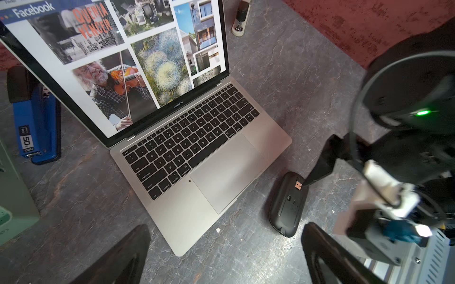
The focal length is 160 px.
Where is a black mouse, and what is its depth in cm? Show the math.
Position in the image: (288, 206)
Edges: (278, 232), (297, 173)
Span in pixels = √((297 − 278)² + (232 − 173)²) = 62 px
Actual span ≈ 10.9 cm
Distance = focal length × actual span / span in pixels = 160 × 10.9 / 62 = 28.1 cm
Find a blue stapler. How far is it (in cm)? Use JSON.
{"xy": [37, 122], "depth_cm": 25.7}
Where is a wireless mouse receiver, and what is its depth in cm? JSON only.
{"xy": [298, 184], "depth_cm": 30.8}
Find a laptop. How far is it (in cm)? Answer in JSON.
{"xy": [221, 169], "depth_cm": 30.9}
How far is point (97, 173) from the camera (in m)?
0.278
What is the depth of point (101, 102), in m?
0.246
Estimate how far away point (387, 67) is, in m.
0.135
